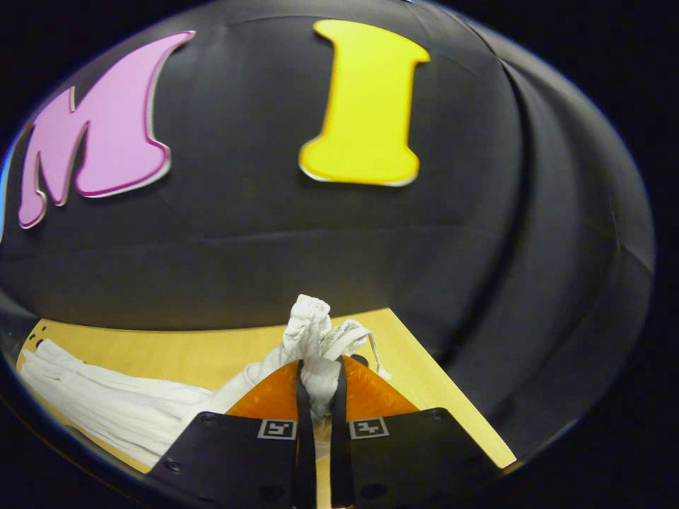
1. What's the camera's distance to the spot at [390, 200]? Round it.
33 centimetres from the camera.
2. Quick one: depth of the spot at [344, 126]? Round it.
The depth is 24 centimetres.
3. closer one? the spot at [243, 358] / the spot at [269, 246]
The spot at [269, 246] sits closer.
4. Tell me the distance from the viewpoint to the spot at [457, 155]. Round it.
Approximately 31 centimetres.
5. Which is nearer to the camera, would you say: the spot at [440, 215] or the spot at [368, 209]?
Should be the spot at [368, 209].
